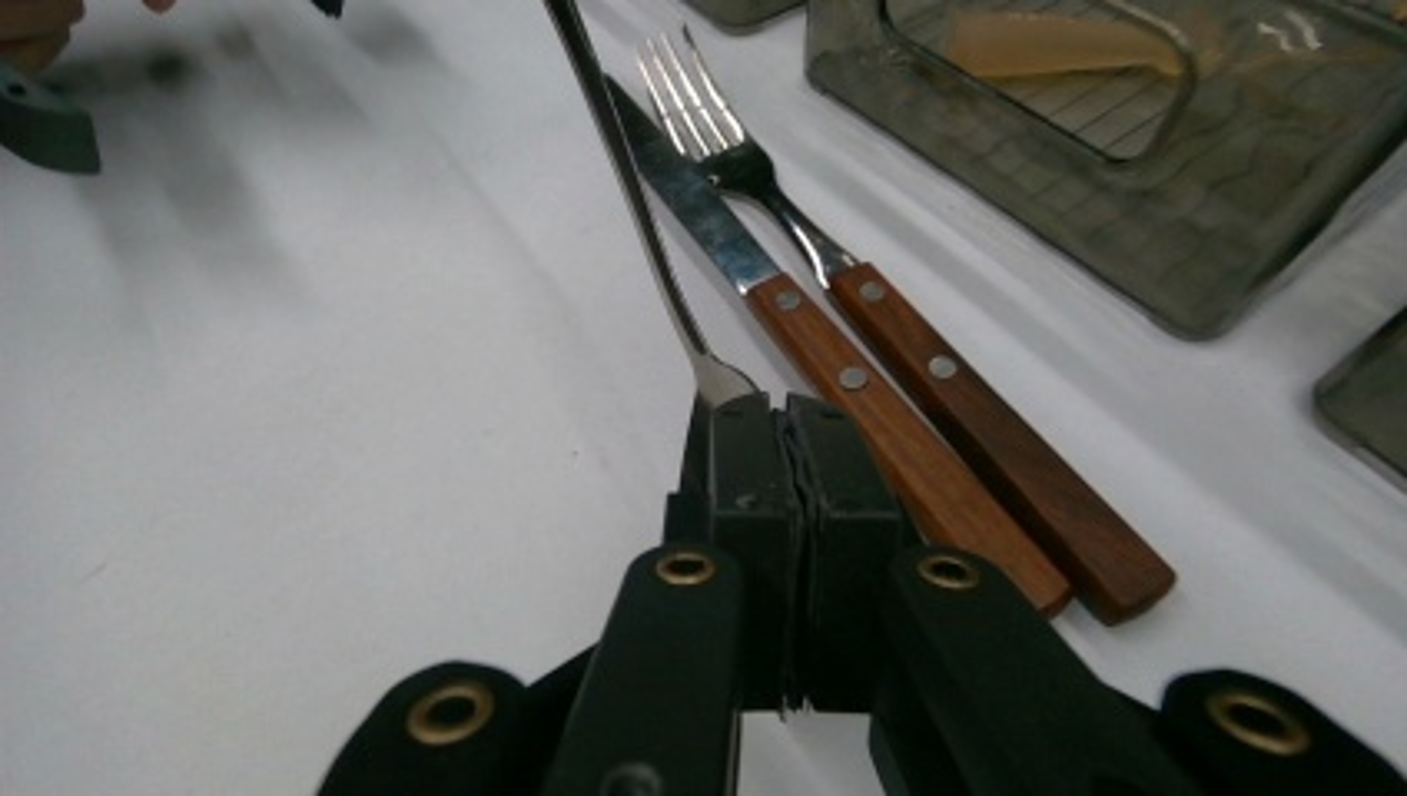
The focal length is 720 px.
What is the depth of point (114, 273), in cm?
21.0
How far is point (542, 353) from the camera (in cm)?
18.3
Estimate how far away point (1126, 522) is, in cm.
13.9
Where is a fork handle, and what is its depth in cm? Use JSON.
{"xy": [1119, 572], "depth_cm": 13.4}
